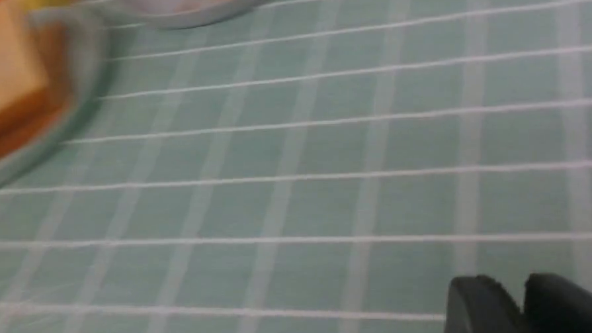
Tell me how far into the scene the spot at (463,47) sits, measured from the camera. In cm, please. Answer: 36.6 cm.
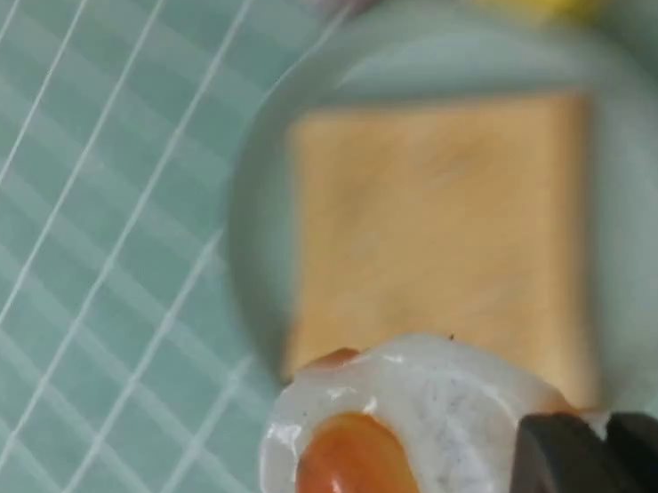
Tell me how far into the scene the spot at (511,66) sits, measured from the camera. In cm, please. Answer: 32.3 cm.
